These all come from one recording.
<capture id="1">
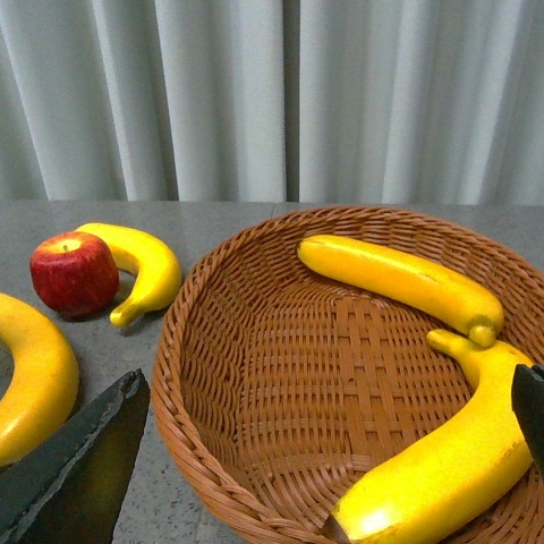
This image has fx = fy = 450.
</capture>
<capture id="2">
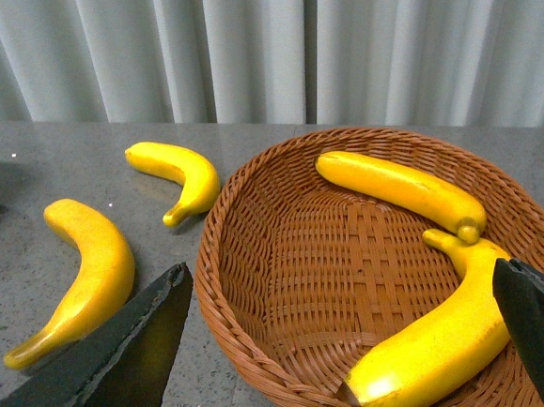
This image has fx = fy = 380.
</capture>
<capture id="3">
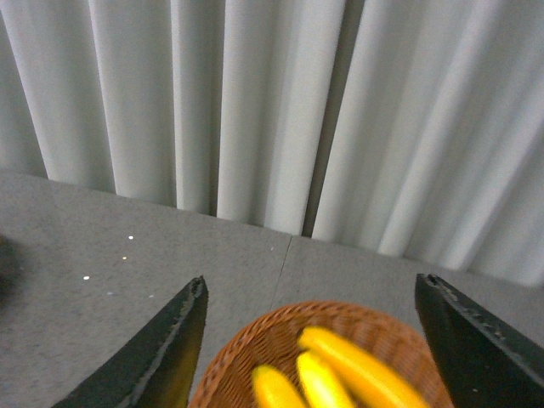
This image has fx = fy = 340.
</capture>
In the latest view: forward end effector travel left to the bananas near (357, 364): 14 cm
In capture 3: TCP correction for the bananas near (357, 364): 8 cm to the right and 23 cm down
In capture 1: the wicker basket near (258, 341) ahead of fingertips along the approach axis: 19 cm
